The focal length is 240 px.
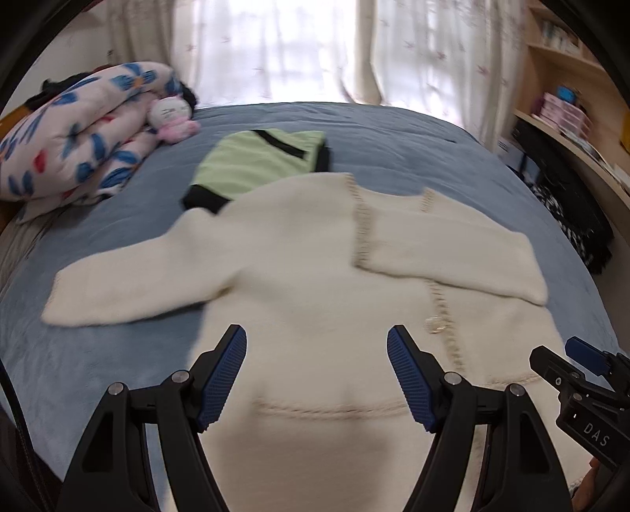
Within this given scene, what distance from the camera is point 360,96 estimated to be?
1013mm

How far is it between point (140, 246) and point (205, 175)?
186 mm

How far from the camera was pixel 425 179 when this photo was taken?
53.8 centimetres

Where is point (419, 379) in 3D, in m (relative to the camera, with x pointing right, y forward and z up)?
(0.039, 0.076, -0.041)

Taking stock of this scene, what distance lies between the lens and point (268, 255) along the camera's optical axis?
32.5 cm

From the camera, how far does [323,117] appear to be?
2.659 ft

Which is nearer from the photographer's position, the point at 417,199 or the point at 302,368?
the point at 302,368

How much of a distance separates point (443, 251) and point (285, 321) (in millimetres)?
257

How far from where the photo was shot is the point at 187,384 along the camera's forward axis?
68 mm

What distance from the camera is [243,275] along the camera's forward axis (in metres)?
0.30

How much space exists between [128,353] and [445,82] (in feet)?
5.43

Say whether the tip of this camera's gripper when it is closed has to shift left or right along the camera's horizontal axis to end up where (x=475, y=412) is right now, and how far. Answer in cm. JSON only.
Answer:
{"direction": "right", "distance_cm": 5.1}

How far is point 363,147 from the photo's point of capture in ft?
2.04

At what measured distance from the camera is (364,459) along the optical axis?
161 mm

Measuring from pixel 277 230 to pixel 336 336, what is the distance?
0.602 ft

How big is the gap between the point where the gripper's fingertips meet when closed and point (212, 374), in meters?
0.07

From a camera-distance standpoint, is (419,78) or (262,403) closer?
(262,403)

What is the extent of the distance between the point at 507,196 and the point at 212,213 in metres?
0.77

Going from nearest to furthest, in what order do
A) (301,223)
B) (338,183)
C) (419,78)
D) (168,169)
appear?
(301,223)
(338,183)
(168,169)
(419,78)

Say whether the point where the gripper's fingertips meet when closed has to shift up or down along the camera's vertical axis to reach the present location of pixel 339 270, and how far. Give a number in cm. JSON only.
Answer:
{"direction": "up", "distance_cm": 3.0}

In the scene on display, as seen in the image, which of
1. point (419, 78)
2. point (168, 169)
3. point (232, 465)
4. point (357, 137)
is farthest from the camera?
point (419, 78)

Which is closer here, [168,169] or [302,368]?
[302,368]

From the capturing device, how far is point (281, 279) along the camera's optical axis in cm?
30.2

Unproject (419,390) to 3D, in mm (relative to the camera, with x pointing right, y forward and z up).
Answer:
(39, 74, -45)

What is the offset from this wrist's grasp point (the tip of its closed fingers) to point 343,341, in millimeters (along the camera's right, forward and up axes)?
(32, 122, -45)

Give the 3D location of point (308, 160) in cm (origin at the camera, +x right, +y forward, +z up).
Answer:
(-1.1, 46.8, 21.9)

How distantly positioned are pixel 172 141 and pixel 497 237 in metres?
0.98
